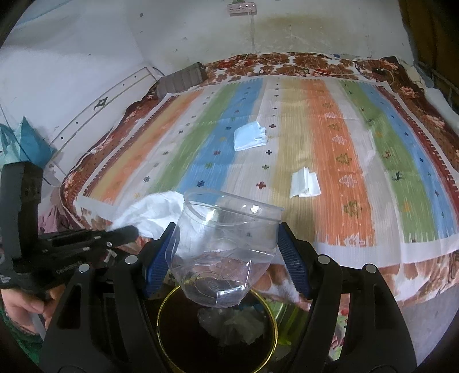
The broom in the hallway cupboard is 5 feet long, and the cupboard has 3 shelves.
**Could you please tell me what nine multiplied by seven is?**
Nine multiplied by seven is sixty-three.

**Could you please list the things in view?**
In view are a striped floral cloth, small white folded pieces, a clear shiny object, two dark gripper jaws, a black device, part of a hand and a pale wall.

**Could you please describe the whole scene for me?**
A wide-angle view shows a large surface covered with a colourful striped and floral cloth, with small white pieces lying on it. In the foreground, two dark gripper jaws sit on either side of a clear, shiny object. A hand and a black device are visible at the left edge.

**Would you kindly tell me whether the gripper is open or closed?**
The gripper is open, with its two jaws apart.

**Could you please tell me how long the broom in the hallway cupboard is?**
5 feet

**Width across the object located at (249, 137), please.**
9.2 cm.

